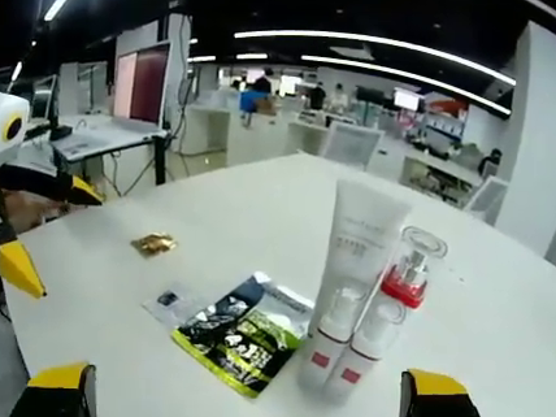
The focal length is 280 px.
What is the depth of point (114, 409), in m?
0.200
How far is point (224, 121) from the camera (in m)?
3.579
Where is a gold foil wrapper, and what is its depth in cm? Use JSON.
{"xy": [151, 242], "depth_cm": 44.5}
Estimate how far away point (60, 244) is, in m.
0.417
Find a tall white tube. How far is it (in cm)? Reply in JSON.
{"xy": [361, 243], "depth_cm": 19.6}
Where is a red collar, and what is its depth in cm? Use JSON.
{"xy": [411, 272], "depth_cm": 17.7}
